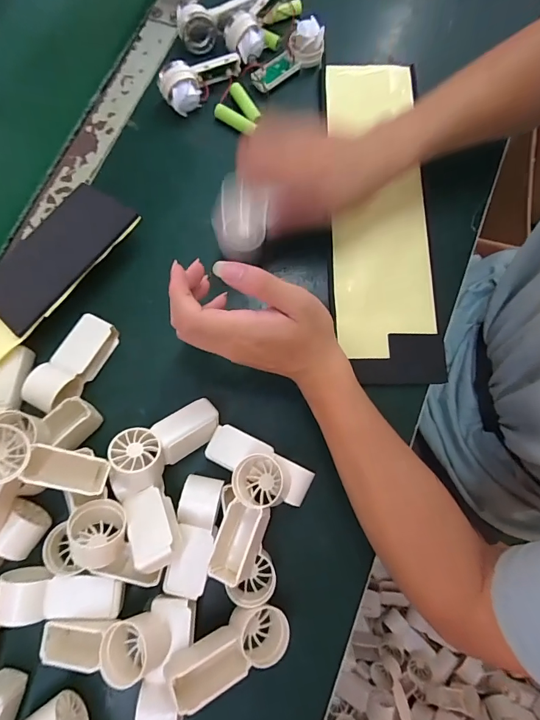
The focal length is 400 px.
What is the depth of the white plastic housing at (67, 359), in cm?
36.7
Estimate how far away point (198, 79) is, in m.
0.42
